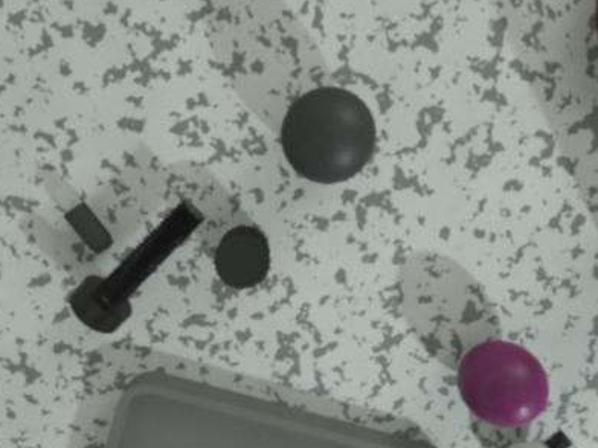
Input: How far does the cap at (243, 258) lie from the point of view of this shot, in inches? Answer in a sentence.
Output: The range from the camera to the cap at (243, 258) is 12.0 inches.
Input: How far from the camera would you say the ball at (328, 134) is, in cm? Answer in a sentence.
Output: The ball at (328, 134) lies at roughly 26.7 centimetres from the camera.
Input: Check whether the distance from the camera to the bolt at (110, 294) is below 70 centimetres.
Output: Yes
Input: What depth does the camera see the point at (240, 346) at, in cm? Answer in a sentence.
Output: Along the camera's viewing axis, the point at (240, 346) is 34.9 centimetres out.
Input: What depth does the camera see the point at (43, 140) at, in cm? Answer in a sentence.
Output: The estimated depth of the point at (43, 140) from the camera is 31.2 centimetres.
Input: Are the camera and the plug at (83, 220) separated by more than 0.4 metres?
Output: No
